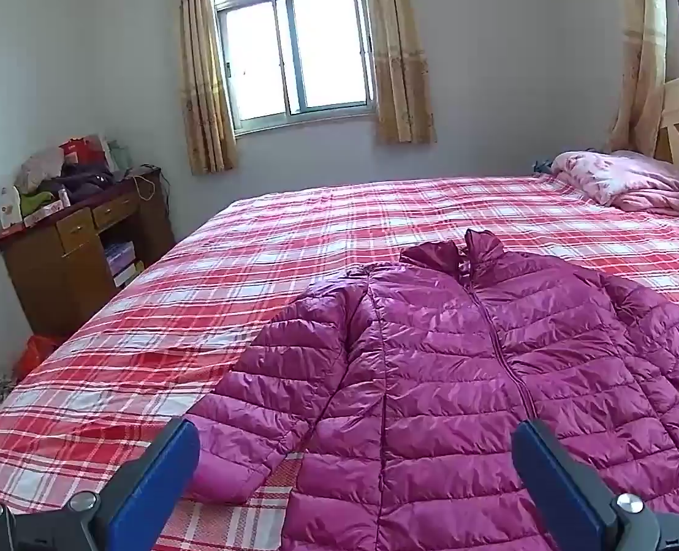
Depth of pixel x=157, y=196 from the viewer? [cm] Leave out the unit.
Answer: 238.7
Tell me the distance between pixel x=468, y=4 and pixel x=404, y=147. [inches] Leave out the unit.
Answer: 43.1
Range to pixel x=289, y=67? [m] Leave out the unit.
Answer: 2.209
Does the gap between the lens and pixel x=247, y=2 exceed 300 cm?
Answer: no
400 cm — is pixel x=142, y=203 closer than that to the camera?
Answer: yes
